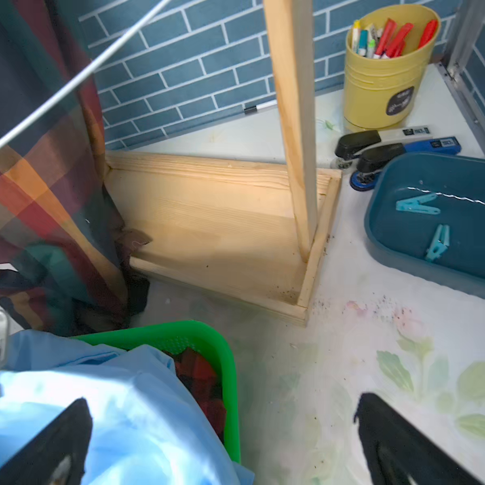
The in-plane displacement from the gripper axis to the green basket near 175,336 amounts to 0.060 metres to the left and 0.173 metres down.
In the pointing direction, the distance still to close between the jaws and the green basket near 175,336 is 0.219 metres.
